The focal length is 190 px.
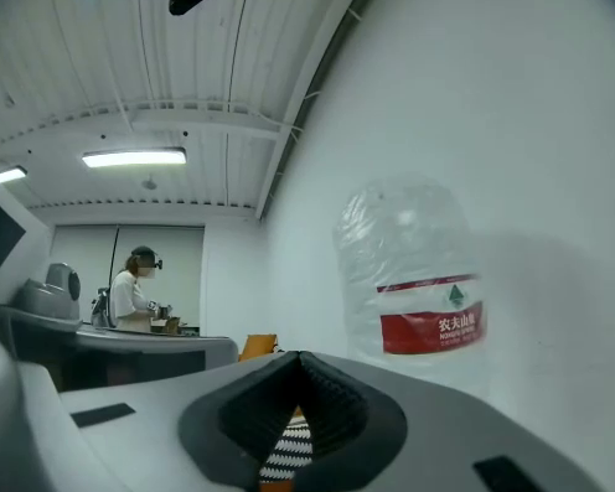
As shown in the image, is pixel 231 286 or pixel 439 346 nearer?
pixel 439 346

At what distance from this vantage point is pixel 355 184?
848 mm

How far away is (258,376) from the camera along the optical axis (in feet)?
0.237

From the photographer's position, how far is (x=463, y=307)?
205mm

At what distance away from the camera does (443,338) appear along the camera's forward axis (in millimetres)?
197

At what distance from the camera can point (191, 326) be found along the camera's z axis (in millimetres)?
2558

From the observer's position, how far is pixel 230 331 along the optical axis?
2.577 meters

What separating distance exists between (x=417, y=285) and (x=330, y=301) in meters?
0.804

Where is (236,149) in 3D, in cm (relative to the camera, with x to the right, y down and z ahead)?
(-82.7, -114.2, 200.9)

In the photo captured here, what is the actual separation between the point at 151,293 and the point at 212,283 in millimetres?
1095

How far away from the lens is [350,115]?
0.895 meters

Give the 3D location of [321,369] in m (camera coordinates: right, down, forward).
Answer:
(0.008, 0.065, 0.086)

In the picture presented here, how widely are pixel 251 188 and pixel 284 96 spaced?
5.134ft

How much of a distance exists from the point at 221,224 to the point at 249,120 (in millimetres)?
1939

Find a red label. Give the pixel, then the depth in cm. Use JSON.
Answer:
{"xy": [432, 330], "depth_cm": 20.6}

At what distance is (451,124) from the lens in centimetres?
40.0

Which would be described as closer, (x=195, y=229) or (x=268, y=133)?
(x=268, y=133)

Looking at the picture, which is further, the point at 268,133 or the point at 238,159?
the point at 238,159
